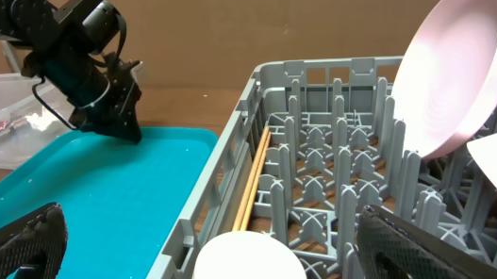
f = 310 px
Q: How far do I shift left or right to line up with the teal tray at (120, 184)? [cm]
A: Left: 12.6cm
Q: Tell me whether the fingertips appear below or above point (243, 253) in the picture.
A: Above
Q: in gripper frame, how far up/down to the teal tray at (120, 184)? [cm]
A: Down: 19.8cm
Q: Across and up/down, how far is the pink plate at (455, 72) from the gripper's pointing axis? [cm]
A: Right: 24.5cm and down: 2.2cm
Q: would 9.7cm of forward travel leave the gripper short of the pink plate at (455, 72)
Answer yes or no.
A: Yes
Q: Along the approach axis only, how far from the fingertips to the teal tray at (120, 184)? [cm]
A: 26.6cm
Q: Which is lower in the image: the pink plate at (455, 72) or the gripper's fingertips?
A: The gripper's fingertips
